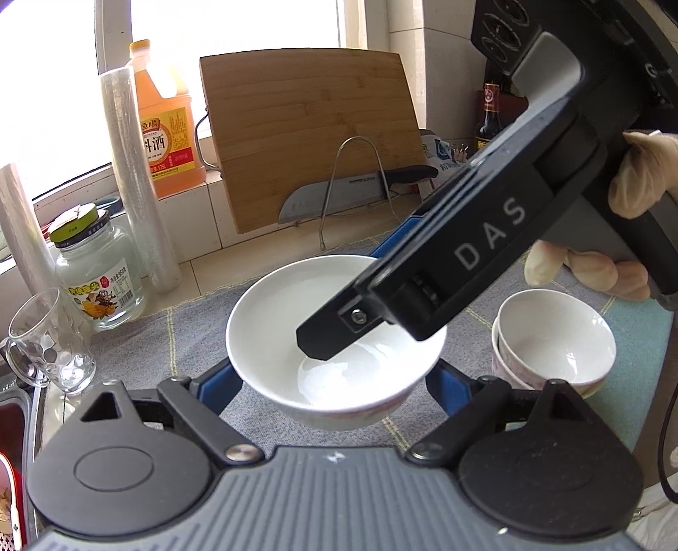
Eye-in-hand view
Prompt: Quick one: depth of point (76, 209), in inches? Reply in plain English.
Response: From where the picture was taken, point (76, 209) is about 11.1 inches away.

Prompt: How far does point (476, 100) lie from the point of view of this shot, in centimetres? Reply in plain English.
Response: Relative to the camera, point (476, 100) sits at a depth of 59.0 centimetres.

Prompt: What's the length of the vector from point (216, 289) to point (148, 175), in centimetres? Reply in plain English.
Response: The straight-line distance between point (216, 289) and point (148, 175) is 17.4 centimetres.

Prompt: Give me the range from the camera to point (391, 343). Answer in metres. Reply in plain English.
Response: Measured from the camera, point (391, 343) is 0.173 metres away.

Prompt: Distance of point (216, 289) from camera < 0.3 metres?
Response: no

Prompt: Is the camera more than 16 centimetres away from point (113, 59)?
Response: yes

